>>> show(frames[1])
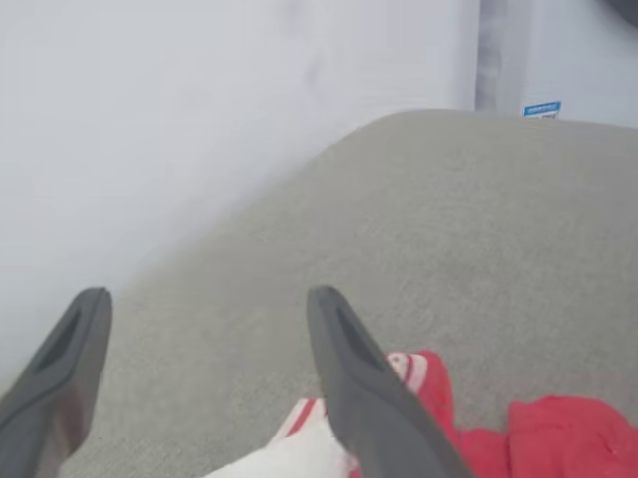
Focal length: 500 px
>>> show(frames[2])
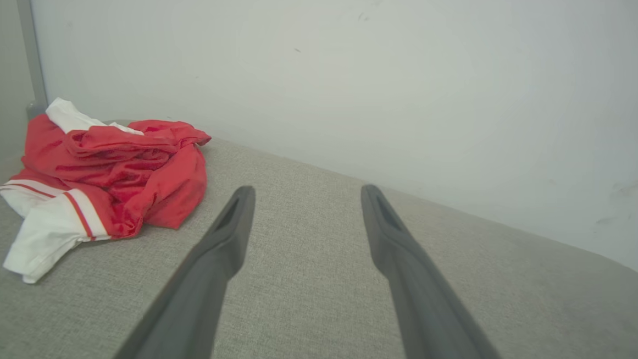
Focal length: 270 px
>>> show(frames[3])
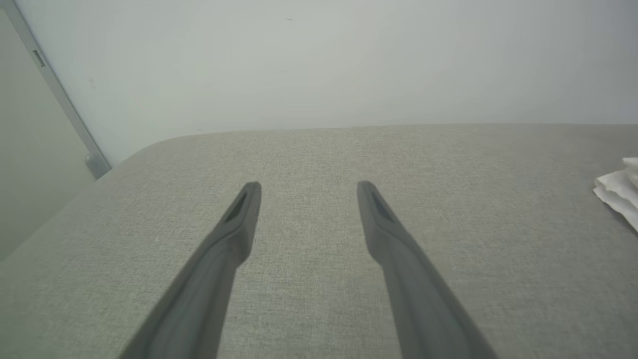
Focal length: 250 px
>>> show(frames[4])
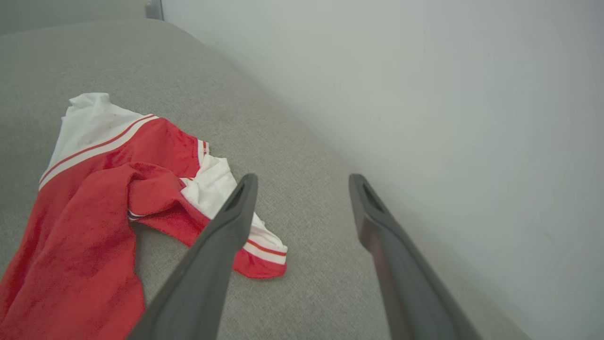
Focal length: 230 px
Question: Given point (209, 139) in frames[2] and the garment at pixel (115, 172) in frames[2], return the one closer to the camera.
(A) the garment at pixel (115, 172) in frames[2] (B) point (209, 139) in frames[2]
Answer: (A) the garment at pixel (115, 172) in frames[2]

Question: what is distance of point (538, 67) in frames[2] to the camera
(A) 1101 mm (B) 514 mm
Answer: (B) 514 mm

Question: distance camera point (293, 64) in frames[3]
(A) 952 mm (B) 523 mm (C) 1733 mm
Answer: (B) 523 mm

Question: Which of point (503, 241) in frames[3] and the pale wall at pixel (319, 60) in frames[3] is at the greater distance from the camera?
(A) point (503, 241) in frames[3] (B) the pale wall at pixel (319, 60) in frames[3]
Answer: (B) the pale wall at pixel (319, 60) in frames[3]

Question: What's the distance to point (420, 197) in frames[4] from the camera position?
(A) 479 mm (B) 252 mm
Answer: (A) 479 mm

